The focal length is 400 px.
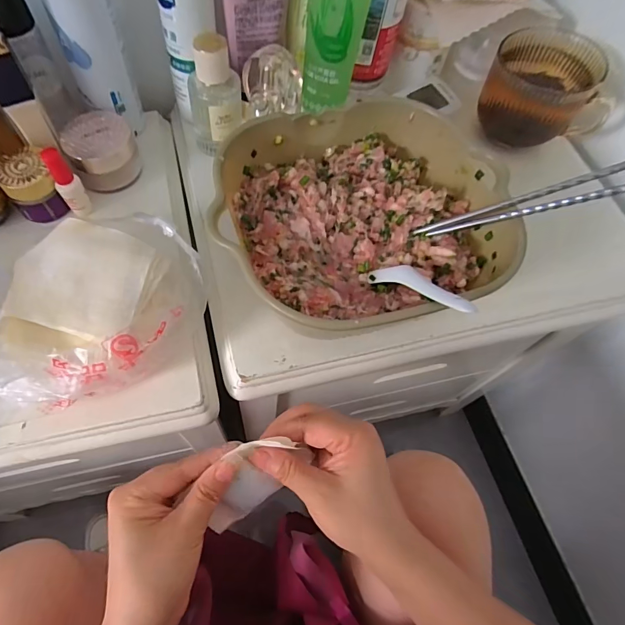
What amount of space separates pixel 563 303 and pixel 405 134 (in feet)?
0.721

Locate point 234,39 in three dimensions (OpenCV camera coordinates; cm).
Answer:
(-8.1, -26.6, 42.3)

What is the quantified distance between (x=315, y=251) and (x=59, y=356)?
0.220 meters

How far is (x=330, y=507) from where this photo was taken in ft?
0.786

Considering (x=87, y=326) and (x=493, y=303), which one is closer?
(x=87, y=326)

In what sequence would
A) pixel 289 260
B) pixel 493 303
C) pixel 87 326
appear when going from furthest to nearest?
pixel 493 303, pixel 289 260, pixel 87 326

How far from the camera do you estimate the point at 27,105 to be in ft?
1.201

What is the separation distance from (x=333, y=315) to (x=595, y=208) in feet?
0.963

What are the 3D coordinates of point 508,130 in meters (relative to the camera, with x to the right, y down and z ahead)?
(0.204, -0.188, 0.477)

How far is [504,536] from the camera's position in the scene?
76.9 cm

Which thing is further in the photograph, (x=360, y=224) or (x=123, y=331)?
(x=360, y=224)

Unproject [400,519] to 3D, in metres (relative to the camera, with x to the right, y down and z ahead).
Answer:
(0.055, 0.133, 0.247)

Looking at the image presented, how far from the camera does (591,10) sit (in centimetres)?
53.4

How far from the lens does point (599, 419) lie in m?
0.590

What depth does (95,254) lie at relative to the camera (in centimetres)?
30.9

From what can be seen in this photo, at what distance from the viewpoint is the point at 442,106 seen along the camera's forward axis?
0.508m

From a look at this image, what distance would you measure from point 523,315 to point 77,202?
17.38 inches

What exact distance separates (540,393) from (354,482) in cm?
55.9

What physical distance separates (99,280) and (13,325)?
3.04 inches

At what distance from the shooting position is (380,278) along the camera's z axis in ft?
1.090

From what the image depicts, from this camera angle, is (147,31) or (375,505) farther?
(147,31)

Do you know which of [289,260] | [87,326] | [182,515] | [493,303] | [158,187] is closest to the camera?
[182,515]

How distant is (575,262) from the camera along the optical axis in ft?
1.383
